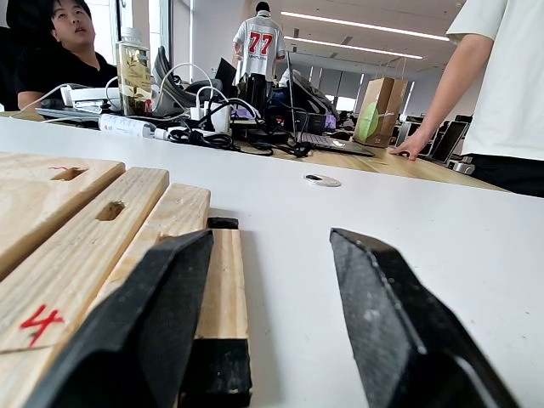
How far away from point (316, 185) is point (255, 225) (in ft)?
0.575

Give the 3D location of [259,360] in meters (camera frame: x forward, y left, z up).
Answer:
(0.109, 0.005, -0.060)

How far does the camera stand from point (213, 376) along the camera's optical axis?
3.45 inches

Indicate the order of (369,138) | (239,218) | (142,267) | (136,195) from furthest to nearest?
(369,138)
(239,218)
(136,195)
(142,267)

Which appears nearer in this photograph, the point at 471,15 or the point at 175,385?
the point at 175,385

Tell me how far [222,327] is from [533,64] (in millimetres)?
960

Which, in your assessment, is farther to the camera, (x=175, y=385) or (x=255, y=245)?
(x=255, y=245)

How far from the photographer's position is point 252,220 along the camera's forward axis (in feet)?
0.764

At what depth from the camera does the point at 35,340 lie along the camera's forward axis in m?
0.079

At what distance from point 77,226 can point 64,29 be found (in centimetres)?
136.1

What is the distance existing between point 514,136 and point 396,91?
19.96 inches

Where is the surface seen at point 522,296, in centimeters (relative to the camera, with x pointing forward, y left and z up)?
(18.6, -18.2, -5.6)

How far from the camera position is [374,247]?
7.3 cm

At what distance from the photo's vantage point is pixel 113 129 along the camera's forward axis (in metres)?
0.506

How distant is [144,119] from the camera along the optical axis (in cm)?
58.0

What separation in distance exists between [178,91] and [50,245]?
64.6 centimetres

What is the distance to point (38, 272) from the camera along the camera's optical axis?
10.5 centimetres

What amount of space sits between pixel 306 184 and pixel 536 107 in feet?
2.378

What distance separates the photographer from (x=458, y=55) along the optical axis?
753 millimetres

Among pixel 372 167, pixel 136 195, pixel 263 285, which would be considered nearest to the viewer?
pixel 263 285

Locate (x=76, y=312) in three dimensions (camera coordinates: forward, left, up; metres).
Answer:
(0.091, 0.069, -0.033)

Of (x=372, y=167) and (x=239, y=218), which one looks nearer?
(x=239, y=218)

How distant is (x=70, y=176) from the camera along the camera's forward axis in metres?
0.209
